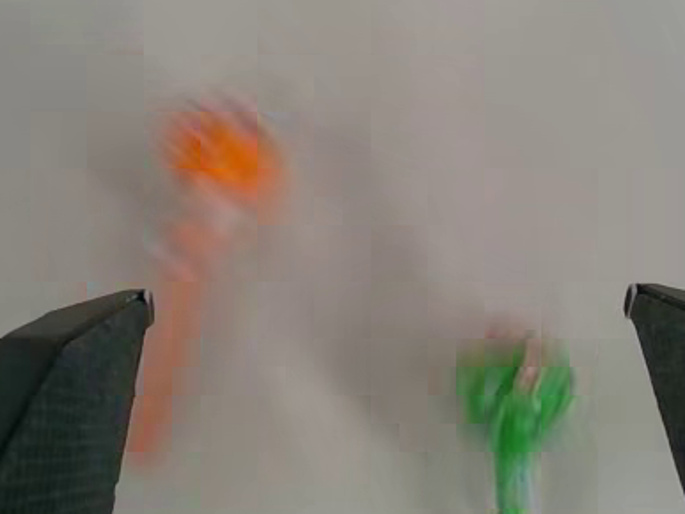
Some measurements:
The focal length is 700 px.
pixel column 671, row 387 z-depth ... 3.6 in
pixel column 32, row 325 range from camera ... 3.2 in
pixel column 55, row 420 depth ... 2.8 in
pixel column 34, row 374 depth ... 2.8 in
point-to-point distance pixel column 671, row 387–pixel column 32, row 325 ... 3.2 in
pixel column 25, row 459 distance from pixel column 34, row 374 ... 0.3 in
